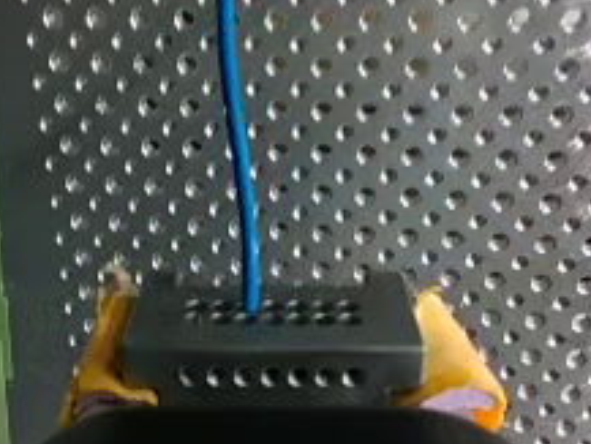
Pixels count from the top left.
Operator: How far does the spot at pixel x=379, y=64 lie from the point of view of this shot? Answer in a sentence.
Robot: It's roughly 349 mm from the lens.
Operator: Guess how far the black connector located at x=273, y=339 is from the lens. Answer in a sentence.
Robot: It's about 109 mm away.
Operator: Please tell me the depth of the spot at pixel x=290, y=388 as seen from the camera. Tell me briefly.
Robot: 109 mm, roughly.
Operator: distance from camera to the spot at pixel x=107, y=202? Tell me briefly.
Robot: Somewhere near 392 mm.
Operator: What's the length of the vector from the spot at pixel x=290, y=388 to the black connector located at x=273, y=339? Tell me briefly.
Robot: Looks like 7 mm.
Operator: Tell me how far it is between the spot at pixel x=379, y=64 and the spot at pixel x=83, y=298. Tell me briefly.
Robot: Around 191 mm, point to point.
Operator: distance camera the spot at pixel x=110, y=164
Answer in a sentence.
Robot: Its depth is about 383 mm.
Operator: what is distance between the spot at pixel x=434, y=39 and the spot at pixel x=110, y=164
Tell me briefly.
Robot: approx 158 mm
